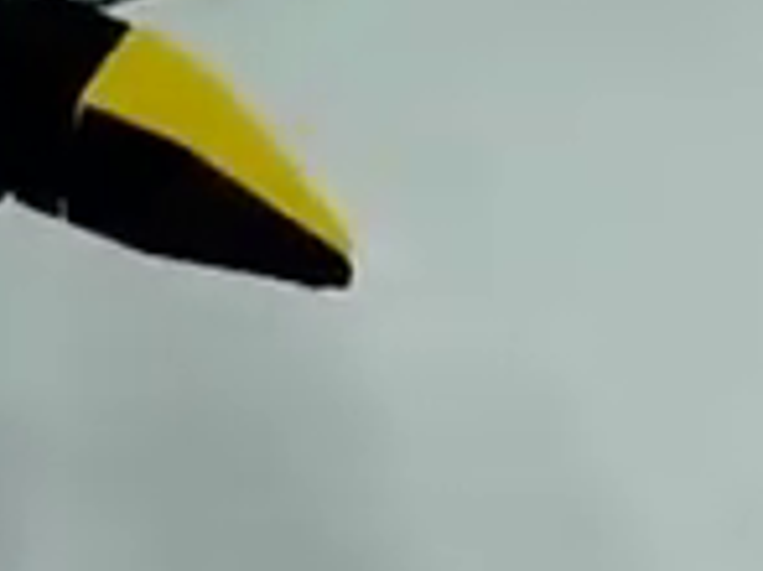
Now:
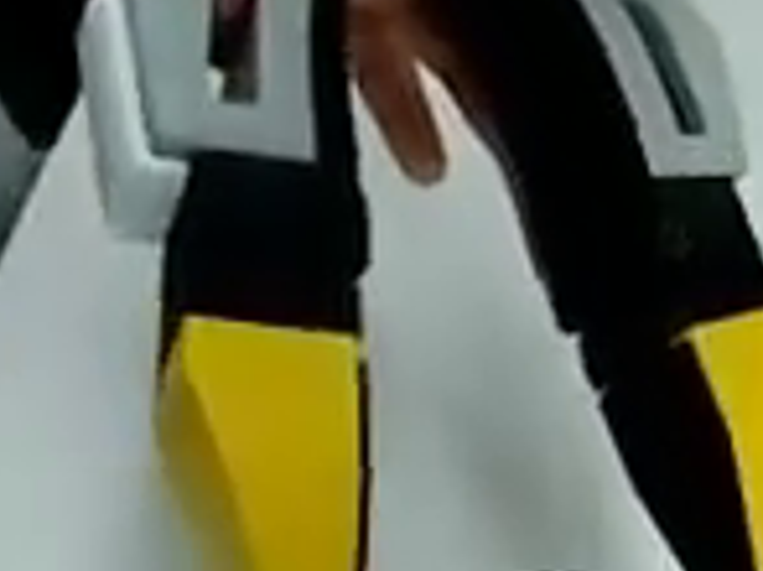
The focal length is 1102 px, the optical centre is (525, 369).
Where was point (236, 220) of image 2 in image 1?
moved
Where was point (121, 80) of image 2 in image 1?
moved
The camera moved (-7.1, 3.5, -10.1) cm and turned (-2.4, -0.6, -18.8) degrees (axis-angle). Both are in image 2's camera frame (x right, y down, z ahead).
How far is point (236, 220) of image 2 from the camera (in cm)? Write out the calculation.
Same point in image 1: it moved, so can't triangulate
Estimated depth ≈ 12.5 cm
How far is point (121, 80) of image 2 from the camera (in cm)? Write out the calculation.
Same point in image 1: it moved, so can't triangulate
Estimated depth ≈ 12.6 cm
